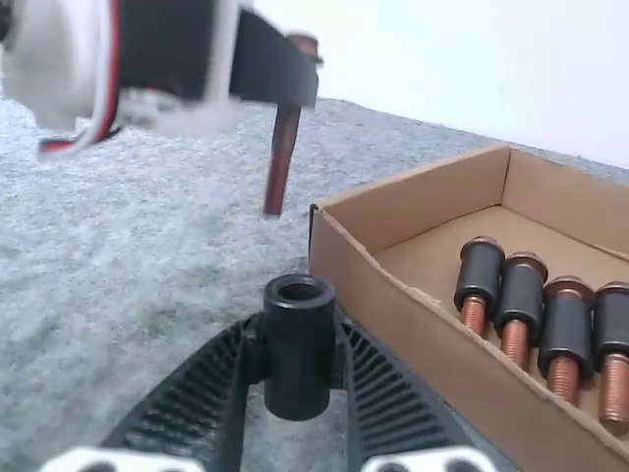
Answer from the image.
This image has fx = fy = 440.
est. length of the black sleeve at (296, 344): 3.8 cm
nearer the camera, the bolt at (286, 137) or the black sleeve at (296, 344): The black sleeve
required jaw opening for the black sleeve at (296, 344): 1.7 cm
